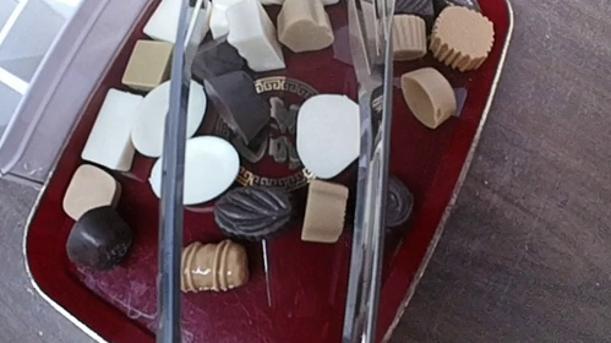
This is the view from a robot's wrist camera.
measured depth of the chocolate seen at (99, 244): 16.3 cm.
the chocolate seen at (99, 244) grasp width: 2.8 cm.
